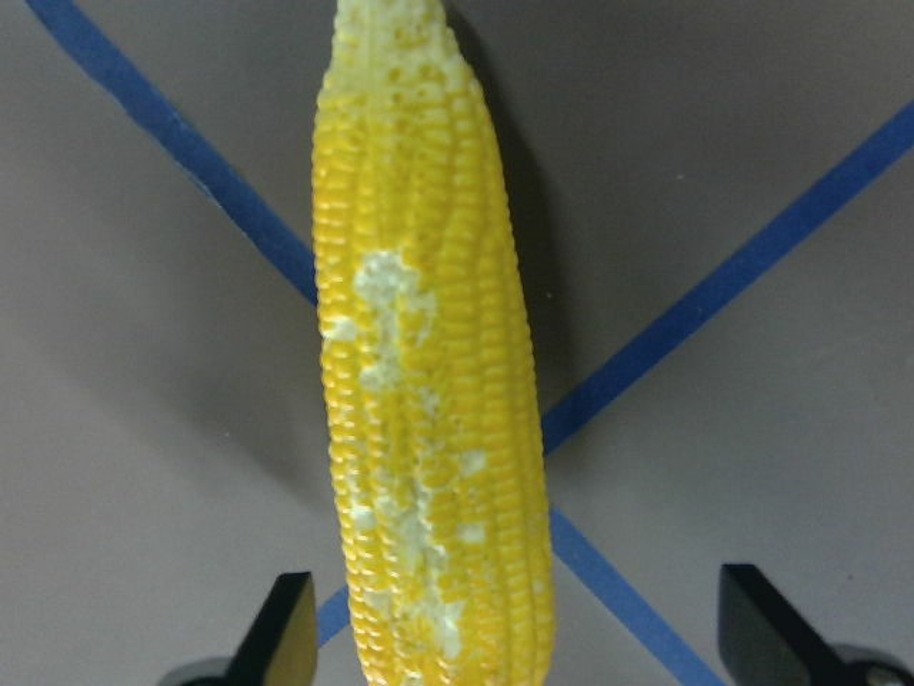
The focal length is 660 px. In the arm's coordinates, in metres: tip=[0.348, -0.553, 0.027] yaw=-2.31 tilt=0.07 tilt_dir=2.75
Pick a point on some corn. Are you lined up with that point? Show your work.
Corn: pixel (426, 356)
Going straight down, the gripper lands at: (512, 583)
Gap right in the image ≈ -0.019 m
Gap up in the image ≈ 0.060 m
Image right, in the arm's axes = (cos(yaw), sin(yaw)) = (cos(-2.31), sin(-2.31)) = (-0.674, -0.739)
Image up, in the arm's axes = (-sin(yaw), cos(yaw)) = (0.739, -0.674)
Move = gap right · image right + gap up · image up = -0.019 · (-0.674, -0.739) + 0.060 · (0.739, -0.674) = (0.057, -0.026) m
New position = tip + move = (0.348, -0.553) + (0.057, -0.026) = (0.405, -0.579) m
Distance to move = √(0.057² + (-0.026)²) = 0.063 m
Lined up (within 0.02 m)? 0.063 ≥ 0.02, so no
